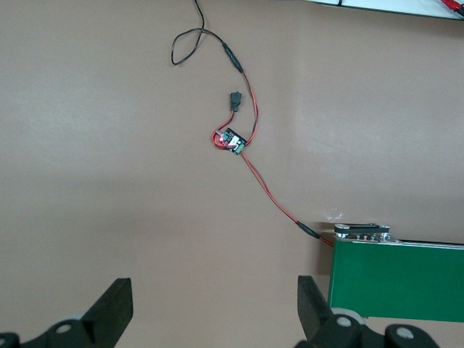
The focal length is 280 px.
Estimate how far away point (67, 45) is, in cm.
55.4
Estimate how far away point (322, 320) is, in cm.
11.3
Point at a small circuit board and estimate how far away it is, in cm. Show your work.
Location: (230, 139)
Endpoints: (222, 134), (242, 148)
Size in pixels = √((242 − 222)² + (148 − 134)²) = 24 px
Real size ≈ 5.1 cm
Depth = focal length × real size / size in pixels = 280 × 5.1 / 24 = 59.5 cm
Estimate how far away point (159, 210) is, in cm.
58.9
